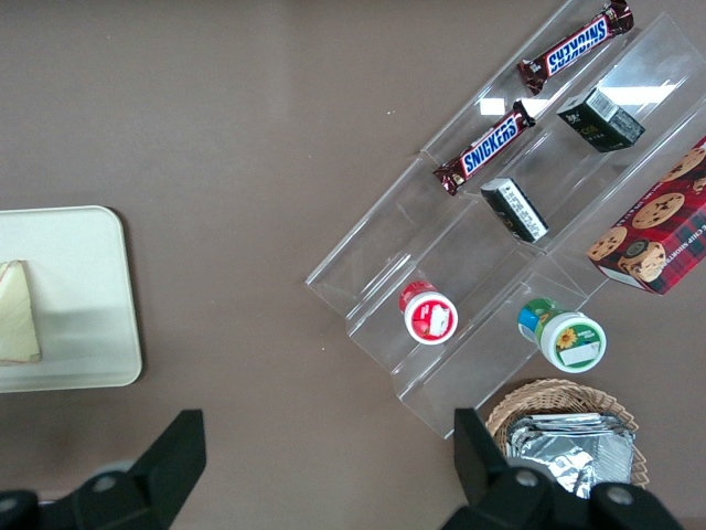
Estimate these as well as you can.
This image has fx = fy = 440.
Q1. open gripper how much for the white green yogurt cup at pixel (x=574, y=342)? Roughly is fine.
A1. approx. 48 mm

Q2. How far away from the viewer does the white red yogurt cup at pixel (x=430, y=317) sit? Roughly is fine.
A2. approx. 401 mm

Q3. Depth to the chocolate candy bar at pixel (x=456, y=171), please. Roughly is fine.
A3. approx. 496 mm

